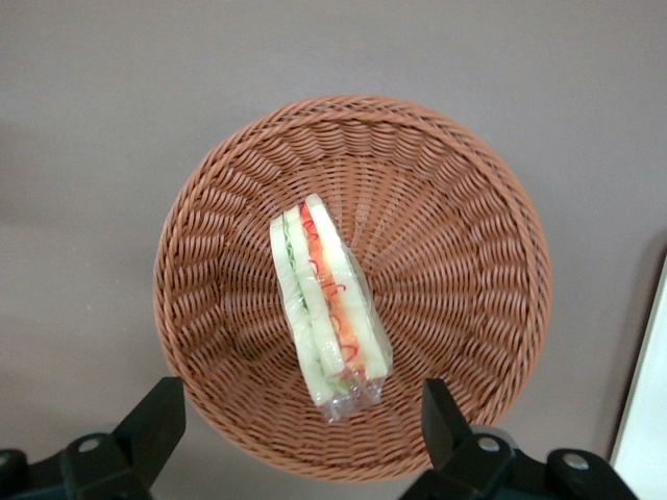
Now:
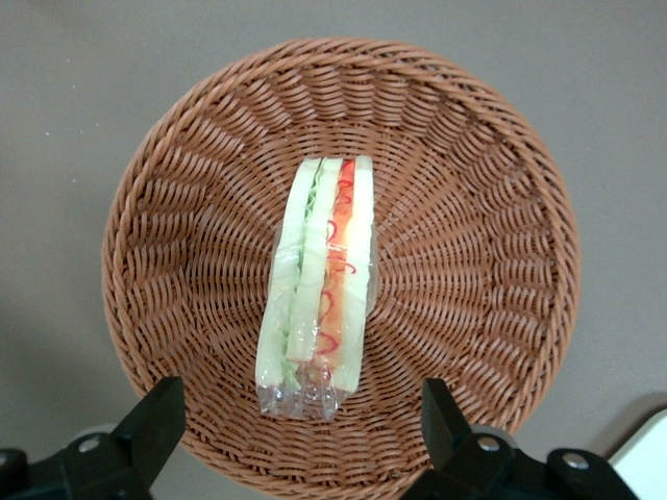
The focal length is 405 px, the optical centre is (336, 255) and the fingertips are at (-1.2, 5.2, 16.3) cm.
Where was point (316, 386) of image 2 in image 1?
[356, 385]
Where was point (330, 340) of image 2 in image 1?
[351, 347]
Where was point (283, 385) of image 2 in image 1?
[335, 396]
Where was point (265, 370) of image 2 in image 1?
[317, 393]
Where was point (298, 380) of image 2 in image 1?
[343, 388]
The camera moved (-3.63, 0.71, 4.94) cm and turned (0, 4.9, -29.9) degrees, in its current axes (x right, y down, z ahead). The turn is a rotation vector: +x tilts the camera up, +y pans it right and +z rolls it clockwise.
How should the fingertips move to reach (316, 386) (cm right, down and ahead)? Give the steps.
In image 1: (356, 385)
Lens distortion: small
Corrected for the turn = (356, 385) rotated by (0, -4.9, 29.9) degrees = (255, 370)
Parallax in x = 255 − 316 = -61 px
Pixels from centre = 255 − 336 = -81 px
Depth = (focal length × move right − pixels from centre × move ahead) ÷ parallax = (405 × (-3.63) − (-81) × 4.94) ÷ (-61) = (-1470.15 − (-400.14)) ÷ (-61) = -1070.01 ÷ (-61) = 17.5 cm
Right of the camera = (x − centre x) × depth ÷ focal length = (316 − 336) × 17.5 ÷ 405 = -0.9 cm
Down from the camera = (y − centre y) × depth ÷ focal length = (386 − 255) × 17.5 ÷ 405 = 5.7 cm
From the fingertips = (right, down, depth) − fingertips = (-0.9, 5.7, 17.5) − (-1.2, 5.2, 16.3) = (0.3, 0.5, 1.2) cm
Between the fingers? maybe
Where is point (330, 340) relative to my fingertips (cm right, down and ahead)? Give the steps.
In image 1: (351, 347)
Lens distortion: small
Corrected for the turn = (351, 347) rotated by (0, -4.9, 29.9) degrees = (270, 334)
Parallax in x = 270 − 330 = -60 px
Pixels from centre = 270 − 336 = -66 px
Depth = (focal length × move right − pixels from centre × move ahead) ÷ parallax = (405 × (-3.63) − (-66) × 4.94) ÷ (-60) = (-1470.15 − (-326.04)) ÷ (-60) = -1144.11 ÷ (-60) = 19.1 cm
Right of the camera = (x − centre x) × depth ÷ focal length = (330 − 336) × 19.1 ÷ 405 = -0.3 cm
Down from the camera = (y − centre y) × depth ÷ focal length = (340 − 255) × 19.1 ÷ 405 = 4.0 cm
From the fingertips = (right, down, depth) − fingertips = (-0.3, 4.0, 19.1) − (-1.2, 5.2, 16.3) = (0.9, -1.2, 2.8) cm
Between the fingers? no
